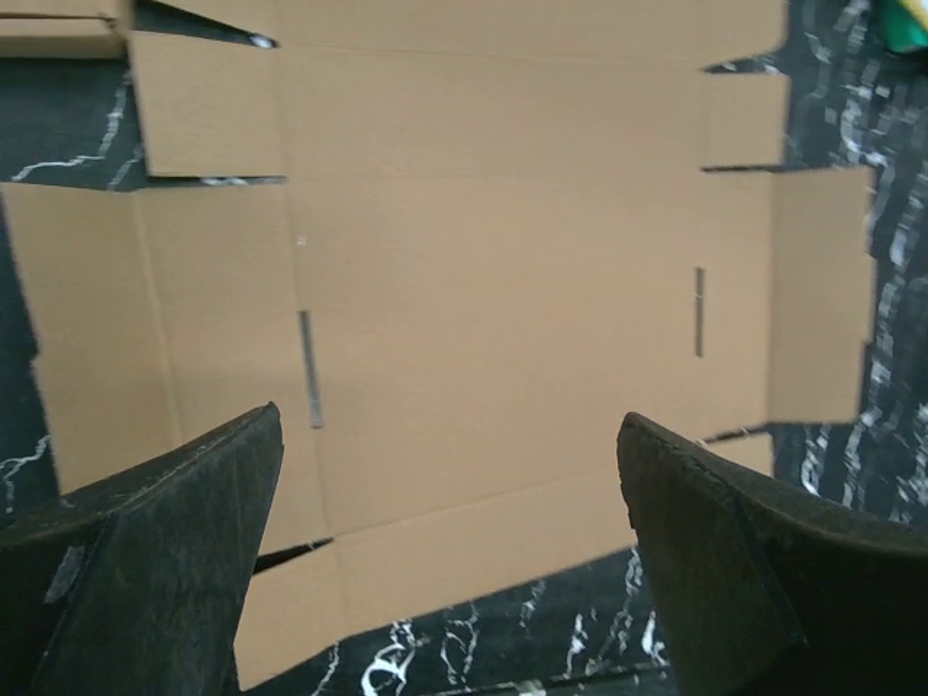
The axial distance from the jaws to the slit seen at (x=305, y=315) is 11.0 centimeters.
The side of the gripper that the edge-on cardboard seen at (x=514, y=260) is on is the right.
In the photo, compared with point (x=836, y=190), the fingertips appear lower.
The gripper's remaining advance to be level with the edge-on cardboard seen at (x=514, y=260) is 16.2 centimeters.
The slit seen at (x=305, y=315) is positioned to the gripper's left.
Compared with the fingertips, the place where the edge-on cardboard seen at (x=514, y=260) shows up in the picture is higher.
